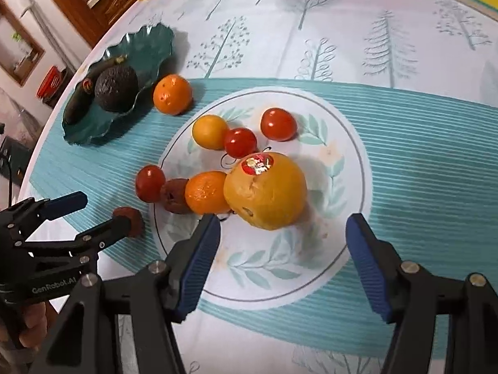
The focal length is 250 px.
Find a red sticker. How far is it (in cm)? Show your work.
Pixel: (260, 163)
Edges: (243, 171), (272, 157)
Apparent size = √((272 − 243)² + (171 − 157)²) = 32 px
True size ≈ 2.0 cm
Depth = focal length × true size ÷ apparent size = 250 × 2.0 ÷ 32 = 15.6 cm
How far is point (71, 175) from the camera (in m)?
0.267
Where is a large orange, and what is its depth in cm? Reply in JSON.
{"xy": [172, 95], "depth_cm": 23.5}
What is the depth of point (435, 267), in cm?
14.1
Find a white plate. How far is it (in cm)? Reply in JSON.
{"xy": [260, 270], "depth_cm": 17.0}
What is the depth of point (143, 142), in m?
0.255
